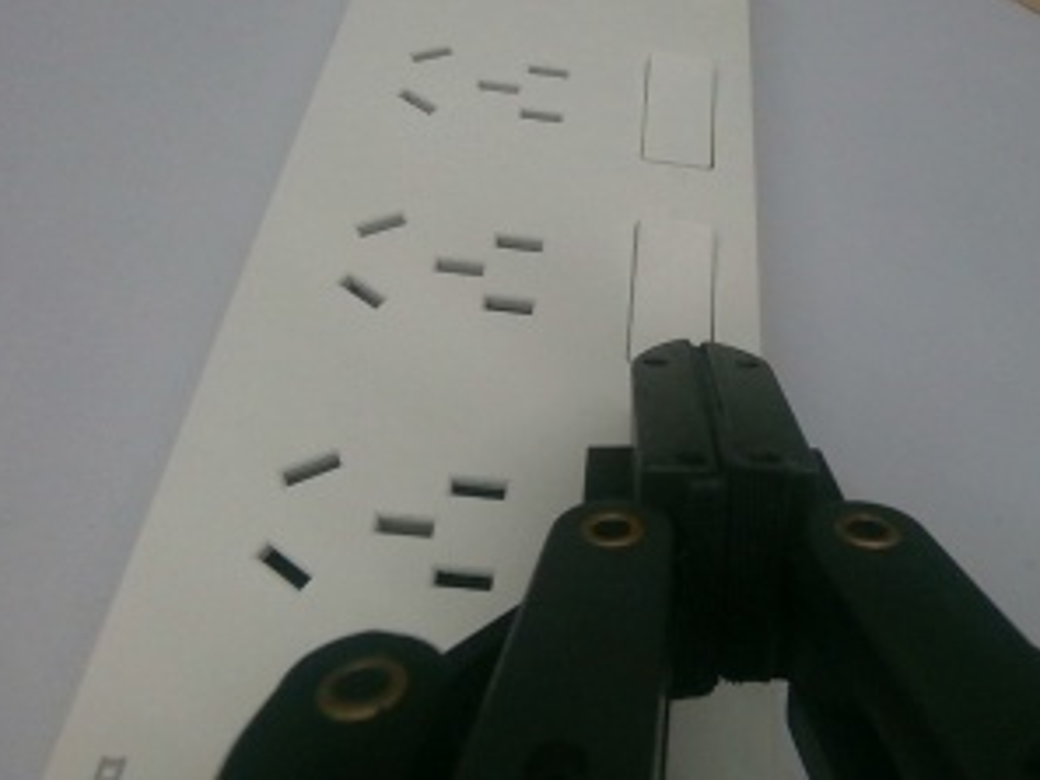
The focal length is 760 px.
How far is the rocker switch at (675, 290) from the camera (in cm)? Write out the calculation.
Real size ≈ 1.3 cm
Edges: (635, 290), (712, 290)
Size in pixels = 712 - 635 = 77 px
Distance from the camera = focal length * real size / size in pixels = 760 * 1.3 / 77 = 12.8 cm
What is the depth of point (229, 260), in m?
0.150
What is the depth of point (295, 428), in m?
0.109
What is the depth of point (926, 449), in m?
0.145
